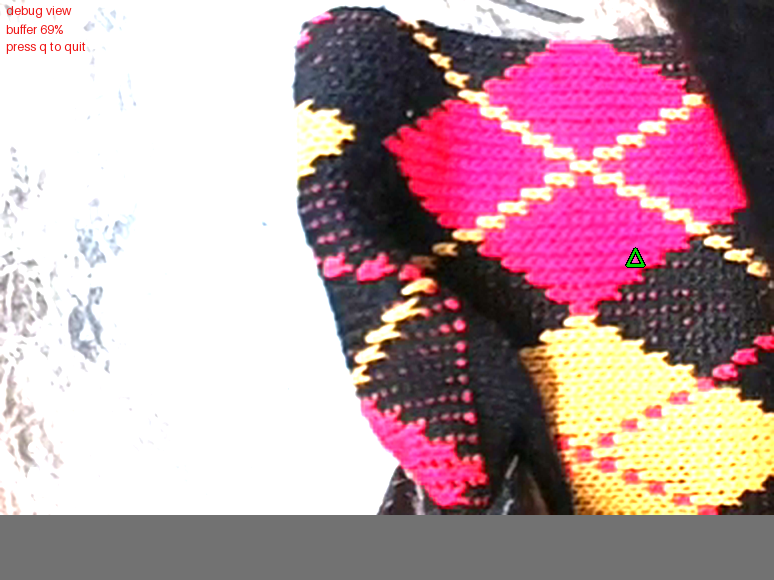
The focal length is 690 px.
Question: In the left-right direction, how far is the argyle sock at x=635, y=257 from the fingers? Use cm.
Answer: Right by 2.2 centimetres.

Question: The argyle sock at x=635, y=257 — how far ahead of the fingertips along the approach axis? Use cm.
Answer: 2.3 centimetres.

